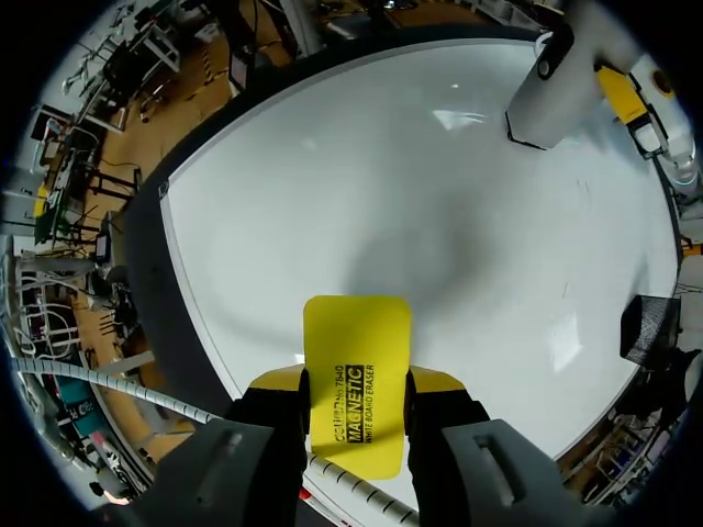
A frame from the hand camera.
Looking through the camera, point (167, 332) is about 20.0 centimeters away.
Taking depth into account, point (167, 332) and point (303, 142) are 26.0 centimeters apart.
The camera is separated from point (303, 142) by 18.2 centimeters.
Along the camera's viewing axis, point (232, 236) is 18.8 centimeters out.
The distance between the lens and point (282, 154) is 18.4 centimeters.
